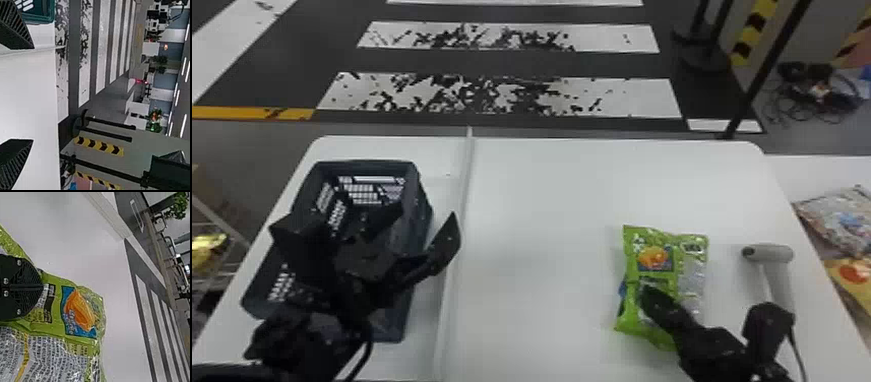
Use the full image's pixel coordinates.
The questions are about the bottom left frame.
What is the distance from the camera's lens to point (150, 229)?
760.3 cm

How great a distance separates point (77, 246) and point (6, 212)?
0.530 feet

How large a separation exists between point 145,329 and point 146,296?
0.948 m

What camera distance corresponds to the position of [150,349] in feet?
9.328

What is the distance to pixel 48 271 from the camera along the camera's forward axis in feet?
0.910

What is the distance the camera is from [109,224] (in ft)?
2.028

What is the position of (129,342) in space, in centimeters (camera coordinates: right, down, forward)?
(8.9, 14.4, 44.4)

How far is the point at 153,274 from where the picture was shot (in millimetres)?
5091

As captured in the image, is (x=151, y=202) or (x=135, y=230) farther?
(x=151, y=202)

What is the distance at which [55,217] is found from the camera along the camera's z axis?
342 mm

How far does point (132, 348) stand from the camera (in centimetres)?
45.0

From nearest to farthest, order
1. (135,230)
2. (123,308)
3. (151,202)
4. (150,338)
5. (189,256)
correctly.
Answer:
(123,308) → (150,338) → (135,230) → (151,202) → (189,256)

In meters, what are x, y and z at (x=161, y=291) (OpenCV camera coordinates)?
(2.044, 0.135, 5.327)

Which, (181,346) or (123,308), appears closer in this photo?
(123,308)

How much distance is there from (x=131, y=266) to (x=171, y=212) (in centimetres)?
589.8

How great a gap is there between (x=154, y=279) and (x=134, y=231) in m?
1.492

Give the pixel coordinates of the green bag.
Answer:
(79,310)

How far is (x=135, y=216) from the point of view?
228.47 inches
